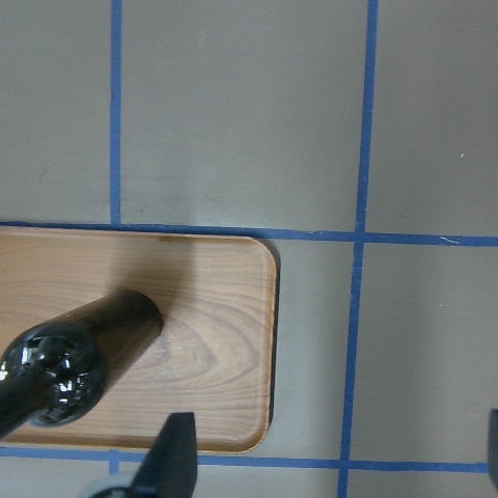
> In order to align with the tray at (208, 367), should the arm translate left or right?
left
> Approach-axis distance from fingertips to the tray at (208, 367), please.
around 32.8 cm
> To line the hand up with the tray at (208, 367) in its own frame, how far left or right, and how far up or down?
11.2 cm left, 10.1 cm down
